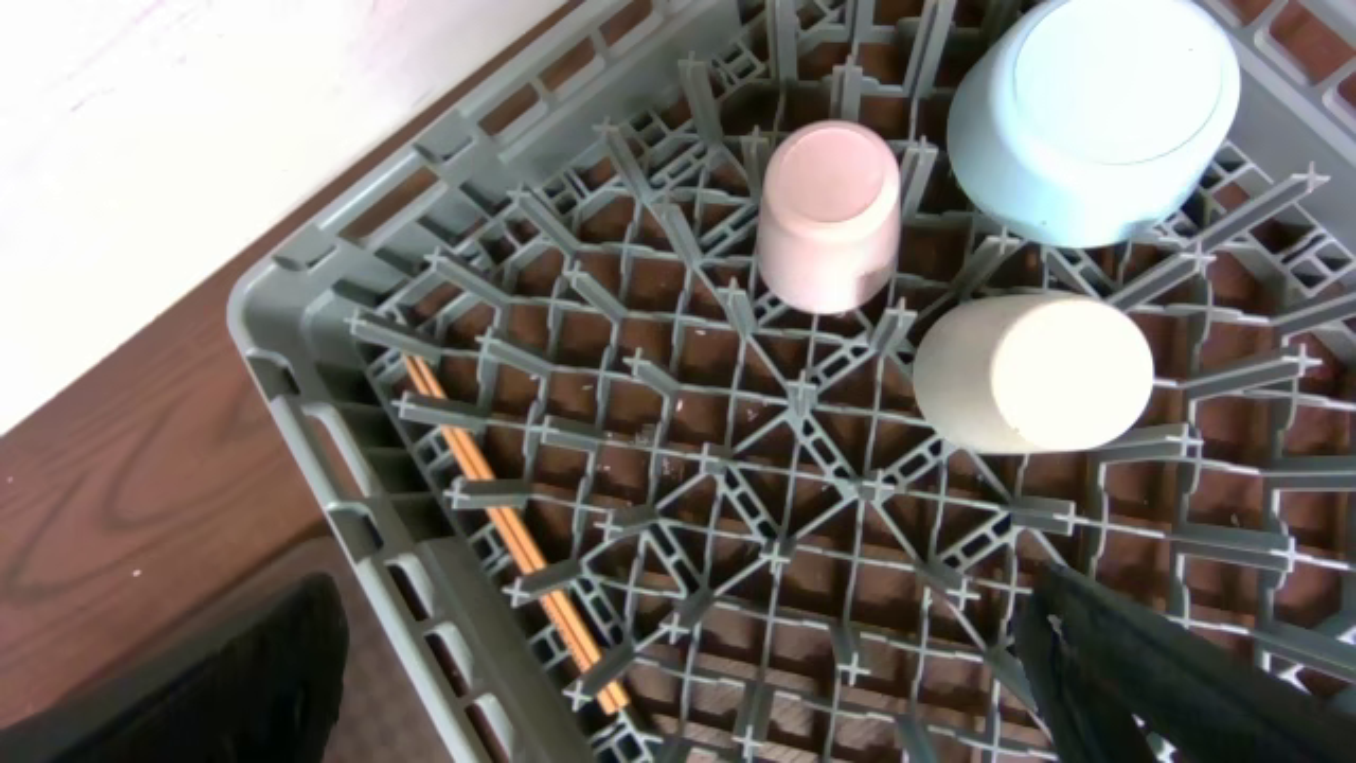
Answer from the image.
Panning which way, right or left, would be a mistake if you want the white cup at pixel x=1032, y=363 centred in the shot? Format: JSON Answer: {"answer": "left"}
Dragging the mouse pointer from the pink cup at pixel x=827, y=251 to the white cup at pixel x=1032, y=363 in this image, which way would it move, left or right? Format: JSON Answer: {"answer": "right"}
